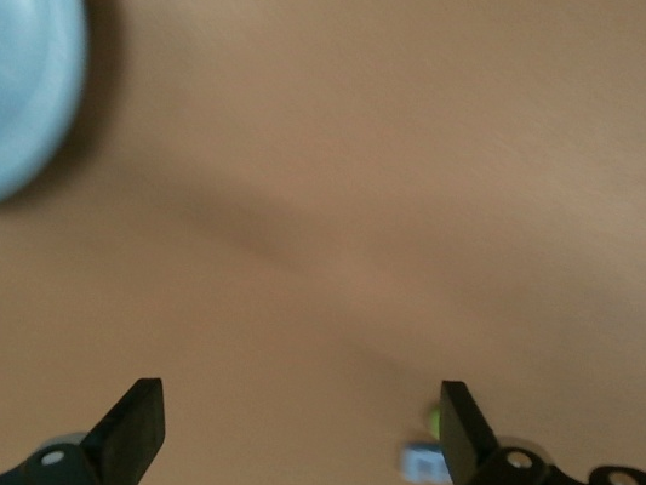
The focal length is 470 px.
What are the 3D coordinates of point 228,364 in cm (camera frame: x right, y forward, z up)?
(-5.8, 29.0, -7.4)

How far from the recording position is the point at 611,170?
244 mm

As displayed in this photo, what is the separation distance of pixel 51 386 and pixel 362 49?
0.28m

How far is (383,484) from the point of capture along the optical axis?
12.06 inches

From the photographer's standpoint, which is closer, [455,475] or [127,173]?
[455,475]

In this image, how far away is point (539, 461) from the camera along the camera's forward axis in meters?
0.10

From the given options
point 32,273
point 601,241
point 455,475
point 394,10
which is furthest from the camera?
point 32,273

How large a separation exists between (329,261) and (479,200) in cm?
8.9

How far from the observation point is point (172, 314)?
0.932 ft

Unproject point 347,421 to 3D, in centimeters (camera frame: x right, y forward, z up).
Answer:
(1.5, 29.6, -11.2)

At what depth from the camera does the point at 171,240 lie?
0.891ft

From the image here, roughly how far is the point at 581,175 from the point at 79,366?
0.32 metres

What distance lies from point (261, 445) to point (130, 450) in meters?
0.19

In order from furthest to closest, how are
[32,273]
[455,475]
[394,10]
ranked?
[32,273]
[394,10]
[455,475]

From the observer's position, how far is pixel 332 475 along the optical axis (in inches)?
12.09

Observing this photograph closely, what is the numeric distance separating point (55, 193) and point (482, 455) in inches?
10.20

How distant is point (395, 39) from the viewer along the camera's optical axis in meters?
0.23

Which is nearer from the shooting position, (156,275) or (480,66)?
(480,66)

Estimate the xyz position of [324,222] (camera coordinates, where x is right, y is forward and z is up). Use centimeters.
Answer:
(0.1, 26.3, 1.1)

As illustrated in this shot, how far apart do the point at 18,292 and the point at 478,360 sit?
28.0 cm

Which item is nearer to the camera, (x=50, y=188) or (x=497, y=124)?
(x=497, y=124)

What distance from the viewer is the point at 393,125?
246 mm

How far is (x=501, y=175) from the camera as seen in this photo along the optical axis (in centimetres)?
24.9
